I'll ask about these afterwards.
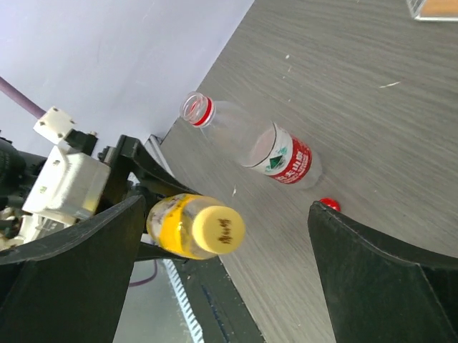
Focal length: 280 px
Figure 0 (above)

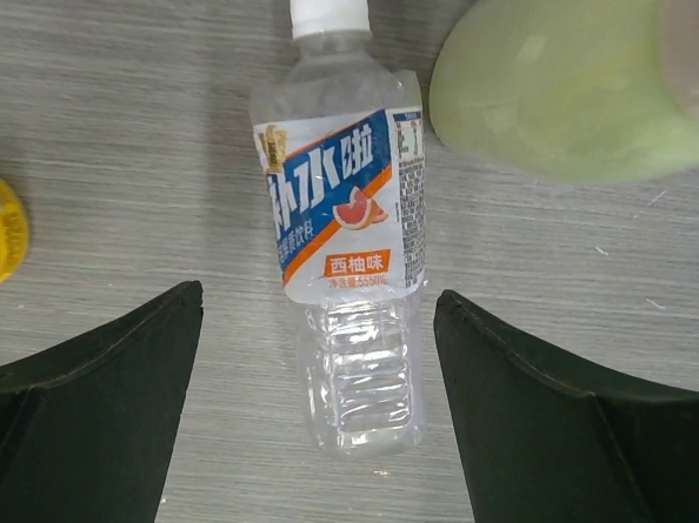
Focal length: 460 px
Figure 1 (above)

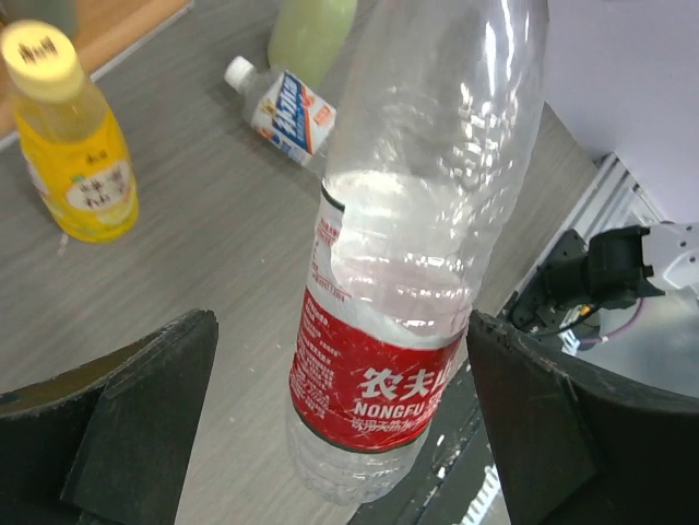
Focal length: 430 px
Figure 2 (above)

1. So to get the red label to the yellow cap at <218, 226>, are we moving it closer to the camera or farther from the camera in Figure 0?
Closer
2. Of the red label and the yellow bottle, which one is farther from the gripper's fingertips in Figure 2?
The yellow bottle
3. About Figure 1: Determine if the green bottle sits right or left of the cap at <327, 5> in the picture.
Right
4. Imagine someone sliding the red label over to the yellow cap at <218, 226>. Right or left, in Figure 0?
Left
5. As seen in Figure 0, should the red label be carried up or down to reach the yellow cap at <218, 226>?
Down
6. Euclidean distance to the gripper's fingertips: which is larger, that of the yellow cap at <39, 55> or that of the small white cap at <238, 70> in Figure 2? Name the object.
The small white cap
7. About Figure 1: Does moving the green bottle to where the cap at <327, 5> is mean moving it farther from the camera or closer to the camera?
Farther
